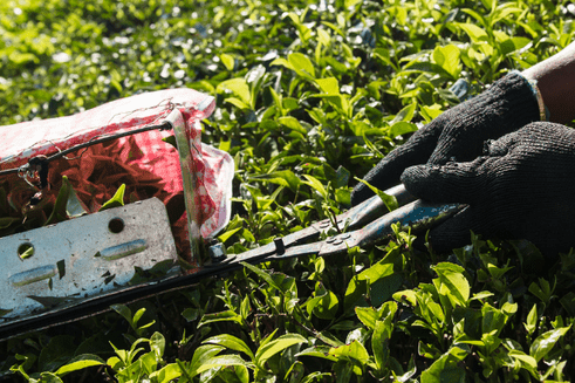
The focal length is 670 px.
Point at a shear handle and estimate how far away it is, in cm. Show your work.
Pixel: (405, 219)
Opposite edges: (346, 240), (463, 204)
Apparent size = √((463 − 346)² + (240 − 204)²) = 122 px
Real size ≈ 8.5 cm
Depth = focal length × real size ÷ apparent size = 670 × 8.5 ÷ 122 = 46.7 cm
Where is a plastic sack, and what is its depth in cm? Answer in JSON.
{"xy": [86, 163], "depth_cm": 53.1}
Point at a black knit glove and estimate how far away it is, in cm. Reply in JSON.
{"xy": [548, 190], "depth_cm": 44.2}
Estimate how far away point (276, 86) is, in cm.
70.4
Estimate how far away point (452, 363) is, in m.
0.369
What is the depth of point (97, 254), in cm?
48.7
